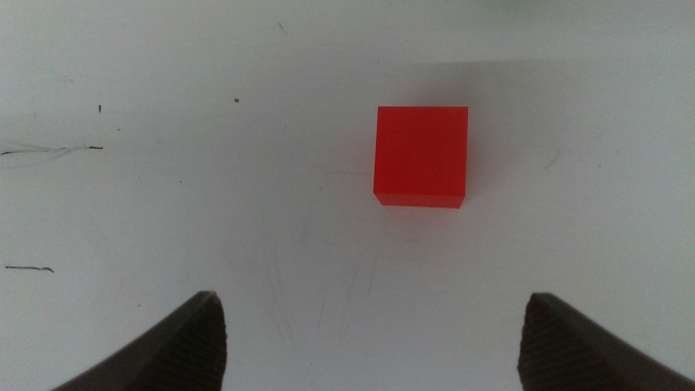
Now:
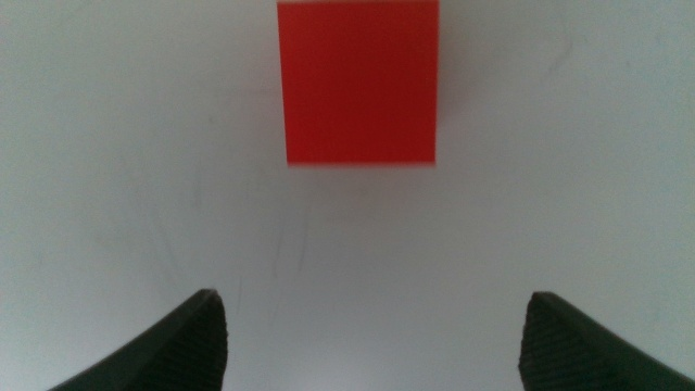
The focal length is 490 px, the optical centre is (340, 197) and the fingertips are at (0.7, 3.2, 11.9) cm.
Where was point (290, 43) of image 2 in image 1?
[382, 128]
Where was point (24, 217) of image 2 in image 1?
[185, 247]
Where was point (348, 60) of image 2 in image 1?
[414, 137]
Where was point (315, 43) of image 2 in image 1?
[396, 128]
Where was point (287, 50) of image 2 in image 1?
[380, 131]
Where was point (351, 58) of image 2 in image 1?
[416, 136]
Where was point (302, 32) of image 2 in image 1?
[390, 122]
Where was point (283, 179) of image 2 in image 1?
[364, 229]
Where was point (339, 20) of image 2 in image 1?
[411, 116]
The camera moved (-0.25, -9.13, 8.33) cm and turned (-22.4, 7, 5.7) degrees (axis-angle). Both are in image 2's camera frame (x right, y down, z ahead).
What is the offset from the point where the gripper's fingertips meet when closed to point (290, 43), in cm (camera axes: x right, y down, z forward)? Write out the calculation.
Same point in image 1: (382, 128)
Lens distortion: small
With the camera's turn undone = (382, 128) rotated by (22.4, -7, -5.7) degrees = (304, -92)
Parallax in y = -92 − 43 = -135 px
Pixels from centre = -92 − 197 = -289 px
Depth = (focal length × move down − pixels from centre × move ahead) ÷ parallax = (490 × (-9.13) − (-289) × 8.33) ÷ (-135) = (-4473.7 − (-2407.37)) ÷ (-135) = -2066.33 ÷ (-135) = 15.3 cm
Right of the camera = (x − centre x) × depth ÷ focal length = (290 − 340) × 15.3 ÷ 490 = -1.6 cm
Down from the camera = (y − centre y) × depth ÷ focal length = (43 − 197) × 15.3 ÷ 490 = -4.8 cm
From the fingertips = (right, down, depth) − fingertips = (-1.6, -4.8, 15.3) − (0.7, 3.2, 11.9) = (-2.3, -8.0, 3.4) cm
Would the fingertips close on that exact spot? no
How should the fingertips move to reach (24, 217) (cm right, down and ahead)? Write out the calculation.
Same point in image 1: (185, 247)
Lens distortion: small
With the camera's turn undone = (185, 247) rotated by (22.4, -7, -5.7) degrees = (106, 69)
Parallax in y = 69 − 217 = -148 px
Pixels from centre = 69 − 197 = -128 px
Depth = (focal length × move down − pixels from centre × move ahead) ÷ parallax = (490 × (-9.13) − (-128) × 8.33) ÷ (-148) = (-4473.7 − (-1066.24)) ÷ (-148) = -3407.46 ÷ (-148) = 23.0 cm
Right of the camera = (x − centre x) × depth ÷ focal length = (24 − 340) × 23.0 ÷ 490 = -14.8 cm
Down from the camera = (y − centre y) × depth ÷ focal length = (217 − 197) × 23.0 ÷ 490 = 0.9 cm
From the fingertips = (right, down, depth) − fingertips = (-14.8, 0.9, 23.0) − (0.7, 3.2, 11.9) = (-15.5, -2.3, 11.1) cm
Would the fingertips close on that exact spot? no
